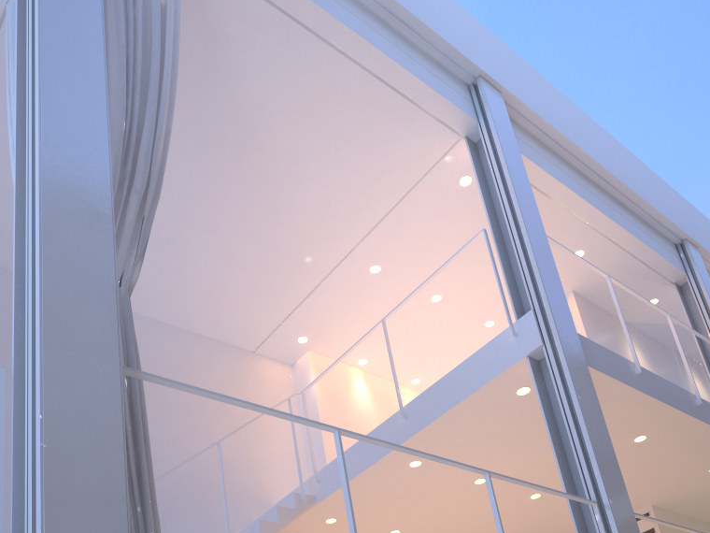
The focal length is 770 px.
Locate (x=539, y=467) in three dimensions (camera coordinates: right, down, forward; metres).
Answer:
(0.93, 0.96, 3.78)

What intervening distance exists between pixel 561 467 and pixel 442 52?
1.91 metres

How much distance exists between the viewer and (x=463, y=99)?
3.78 meters

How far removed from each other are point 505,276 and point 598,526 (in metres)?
1.15

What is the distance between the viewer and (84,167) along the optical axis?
5.98 ft

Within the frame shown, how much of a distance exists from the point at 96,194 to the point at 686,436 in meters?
3.10

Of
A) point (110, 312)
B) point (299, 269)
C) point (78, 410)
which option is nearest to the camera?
point (78, 410)

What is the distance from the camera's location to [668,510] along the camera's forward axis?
14.8 feet

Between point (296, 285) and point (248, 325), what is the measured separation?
16.0 inches

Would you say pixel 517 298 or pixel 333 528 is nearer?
pixel 517 298

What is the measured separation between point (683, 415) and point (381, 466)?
146 centimetres

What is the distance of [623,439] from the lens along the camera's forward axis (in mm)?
3687

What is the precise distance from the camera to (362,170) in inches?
151

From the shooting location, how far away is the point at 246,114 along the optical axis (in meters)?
3.55

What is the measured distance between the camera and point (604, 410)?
11.3 feet

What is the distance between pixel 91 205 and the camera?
5.79 ft

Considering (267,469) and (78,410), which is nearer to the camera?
(78,410)

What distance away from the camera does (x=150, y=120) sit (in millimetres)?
2292

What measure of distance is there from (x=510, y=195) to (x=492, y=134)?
321mm

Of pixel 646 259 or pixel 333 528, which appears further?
pixel 646 259

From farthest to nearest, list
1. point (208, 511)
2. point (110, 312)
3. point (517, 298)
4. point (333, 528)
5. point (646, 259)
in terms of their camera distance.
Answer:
point (646, 259), point (333, 528), point (208, 511), point (517, 298), point (110, 312)

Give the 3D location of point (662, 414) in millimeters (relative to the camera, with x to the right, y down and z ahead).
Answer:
(1440, 650, 3549)

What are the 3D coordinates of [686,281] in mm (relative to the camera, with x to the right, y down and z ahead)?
(1991, 81, 4815)
